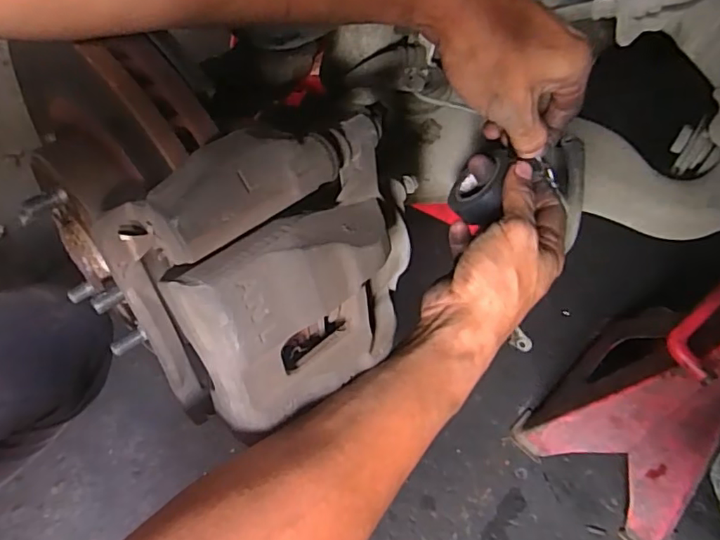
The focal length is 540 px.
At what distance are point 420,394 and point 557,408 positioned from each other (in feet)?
1.50

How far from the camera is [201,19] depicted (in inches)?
9.72

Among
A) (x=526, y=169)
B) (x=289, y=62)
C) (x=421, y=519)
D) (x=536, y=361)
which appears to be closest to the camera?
(x=289, y=62)

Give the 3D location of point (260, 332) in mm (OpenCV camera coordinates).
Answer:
(-47, 29, 251)

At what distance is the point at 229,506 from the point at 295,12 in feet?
0.77

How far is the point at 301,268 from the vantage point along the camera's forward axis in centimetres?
25.2

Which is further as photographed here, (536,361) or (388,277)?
(536,361)

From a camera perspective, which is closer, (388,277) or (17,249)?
(388,277)

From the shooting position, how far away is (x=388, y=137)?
508mm

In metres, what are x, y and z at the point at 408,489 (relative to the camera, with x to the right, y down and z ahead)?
(0.057, 0.265, 0.648)

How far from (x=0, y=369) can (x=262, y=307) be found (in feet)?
1.09

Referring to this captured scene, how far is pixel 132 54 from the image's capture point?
262 mm

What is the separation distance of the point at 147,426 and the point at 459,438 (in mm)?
401

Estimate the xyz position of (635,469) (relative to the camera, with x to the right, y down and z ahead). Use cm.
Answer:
(30.8, 22.4, 61.3)

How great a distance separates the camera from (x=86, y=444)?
65.3 centimetres

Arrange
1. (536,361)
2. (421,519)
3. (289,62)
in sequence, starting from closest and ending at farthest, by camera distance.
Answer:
(289,62) → (421,519) → (536,361)

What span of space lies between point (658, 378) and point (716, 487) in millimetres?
225

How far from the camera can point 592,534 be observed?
643 millimetres

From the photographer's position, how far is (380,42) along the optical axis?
1.334 feet

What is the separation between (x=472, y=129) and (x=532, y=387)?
0.40 m

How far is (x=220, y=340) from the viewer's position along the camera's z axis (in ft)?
0.79

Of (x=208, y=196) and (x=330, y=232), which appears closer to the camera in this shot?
(x=208, y=196)

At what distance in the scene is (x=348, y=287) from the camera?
10.67 inches
